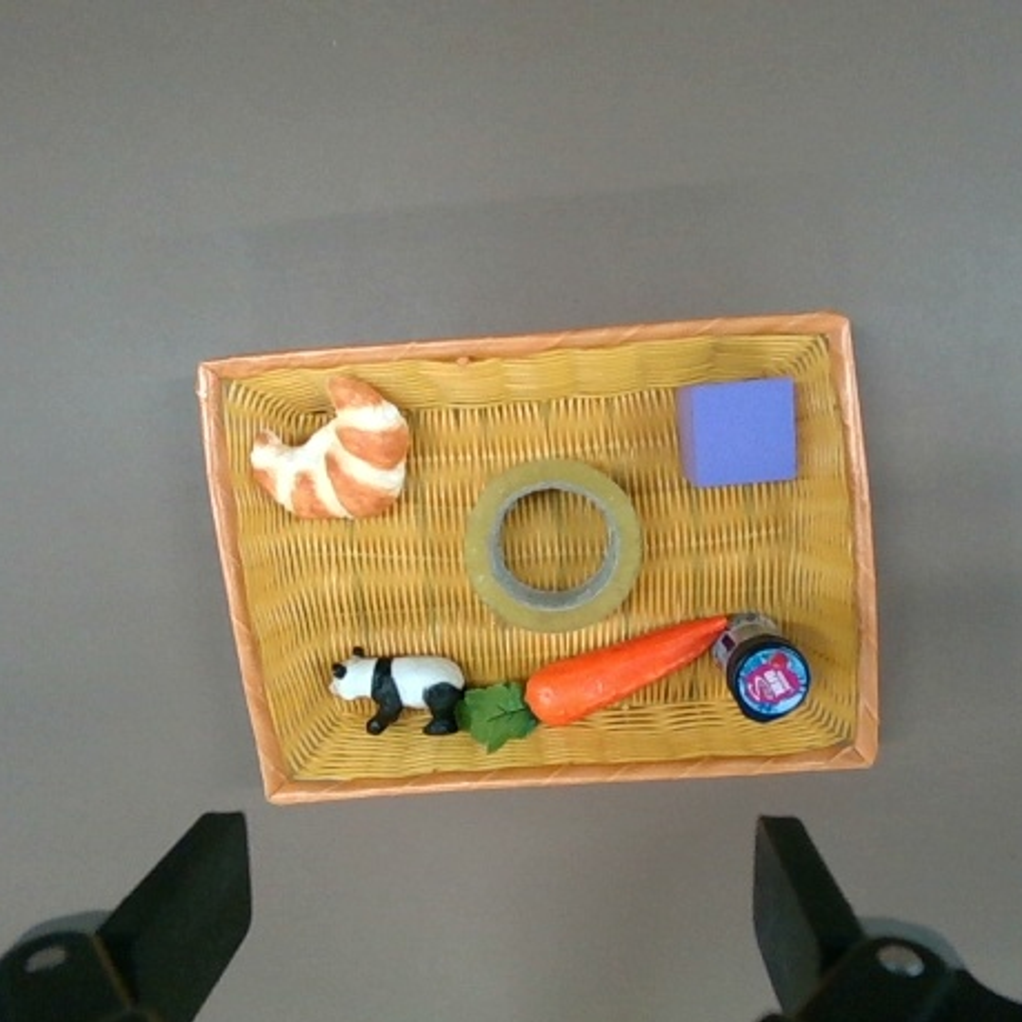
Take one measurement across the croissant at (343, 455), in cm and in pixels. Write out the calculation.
Real span ~ 9.5 cm
Opposite edges: (281, 503), (398, 414)
Span in the image = sqrt((398 - 281)**2 + (503 - 414)**2) = 147 px
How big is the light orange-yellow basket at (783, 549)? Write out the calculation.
Real span ~ 39.7 cm
Opposite edges: (226, 582), (869, 537)
Span in the image = sqrt((869 - 226)**2 + (582 - 537)**2) = 645 px
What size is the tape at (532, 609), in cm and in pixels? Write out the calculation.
Real span ~ 11.1 cm
Opposite edges: (465, 545), (640, 545)
Span in the image = 640 - 465 = 175 px
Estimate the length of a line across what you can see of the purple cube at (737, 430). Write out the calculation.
Real span ~ 6.0 cm
Opposite edges: (733, 384), (742, 483)
Span in the image = sqrt((742 - 733)**2 + (483 - 384)**2) = 99 px
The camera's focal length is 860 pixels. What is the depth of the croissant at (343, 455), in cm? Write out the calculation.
Distance = focal length * real span / span in the image = 860 * 9.5 / 147 = 55.6 cm
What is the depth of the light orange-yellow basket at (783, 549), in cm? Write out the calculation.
Distance = focal length * real span / span in the image = 860 * 39.7 / 645 = 52.9 cm
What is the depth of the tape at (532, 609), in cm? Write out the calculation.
Distance = focal length * real span / span in the image = 860 * 11.1 / 175 = 54.5 cm
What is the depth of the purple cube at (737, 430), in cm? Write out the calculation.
Distance = focal length * real span / span in the image = 860 * 6.0 / 99 = 52.1 cm
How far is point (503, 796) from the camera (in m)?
0.622
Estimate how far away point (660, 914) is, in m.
0.632
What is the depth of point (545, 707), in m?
0.572
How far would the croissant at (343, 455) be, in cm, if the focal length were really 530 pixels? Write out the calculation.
Distance = focal length * real span / span in the image = 530 * 9.5 / 147 = 34.3 cm
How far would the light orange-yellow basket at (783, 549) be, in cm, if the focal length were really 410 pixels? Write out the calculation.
Distance = focal length * real span / span in the image = 410 * 39.7 / 645 = 25.2 cm
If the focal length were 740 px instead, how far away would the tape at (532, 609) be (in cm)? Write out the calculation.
Distance = focal length * real span / span in the image = 740 * 11.1 / 175 = 46.9 cm
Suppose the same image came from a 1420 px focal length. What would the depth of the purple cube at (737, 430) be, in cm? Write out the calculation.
Distance = focal length * real span / span in the image = 1420 * 6.0 / 99 = 86.1 cm
